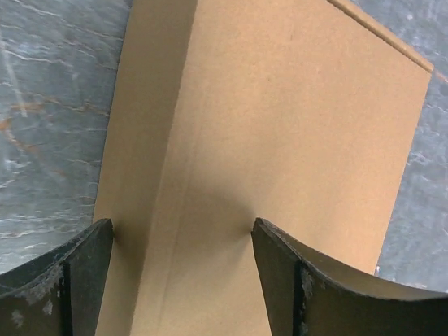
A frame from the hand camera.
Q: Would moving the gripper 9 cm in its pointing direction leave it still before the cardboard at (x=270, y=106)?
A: Nope
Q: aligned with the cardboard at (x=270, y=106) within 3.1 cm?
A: Nope
